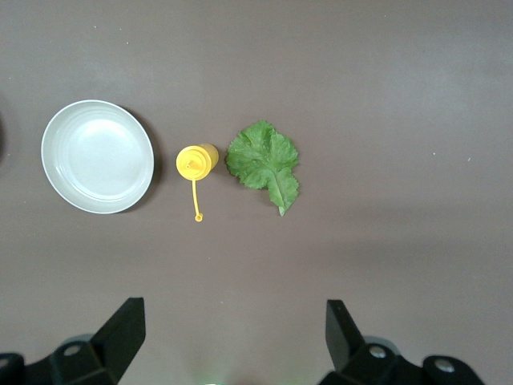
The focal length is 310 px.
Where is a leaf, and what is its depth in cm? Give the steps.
Location: (262, 156)
Edge pixels: (236, 137), (297, 186)
Span in the image = √((297 - 236)² + (186 - 137)²) = 78 px
True span ≈ 13.9 cm
Distance from the camera = focal length × true span / span in the image = 310 × 13.9 / 78 = 55.2 cm
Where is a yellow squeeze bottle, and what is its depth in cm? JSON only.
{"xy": [196, 160], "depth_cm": 40.9}
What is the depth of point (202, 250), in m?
0.596
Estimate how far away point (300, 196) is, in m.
0.573
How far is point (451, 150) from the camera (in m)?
0.551
